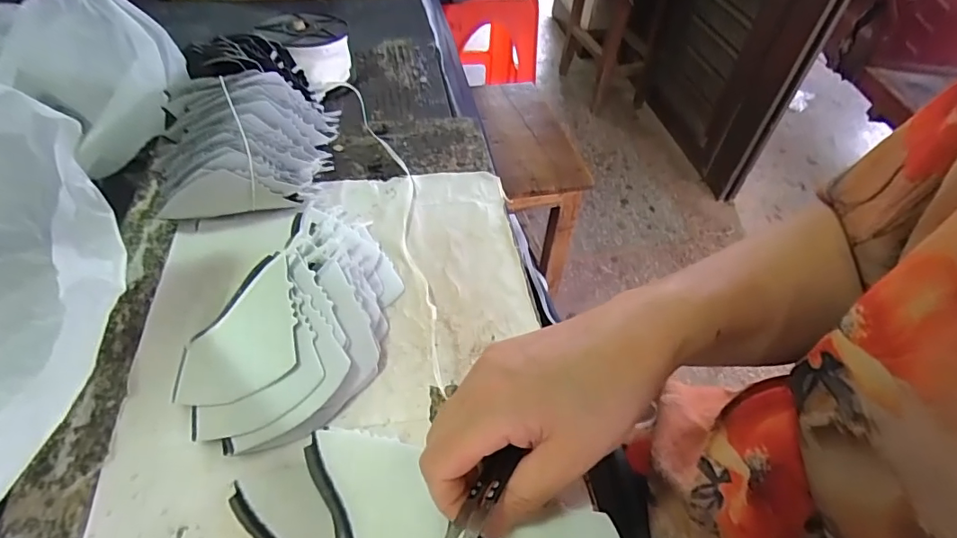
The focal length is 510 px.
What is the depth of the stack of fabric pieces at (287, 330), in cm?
32.0
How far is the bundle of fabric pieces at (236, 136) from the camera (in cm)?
39.5
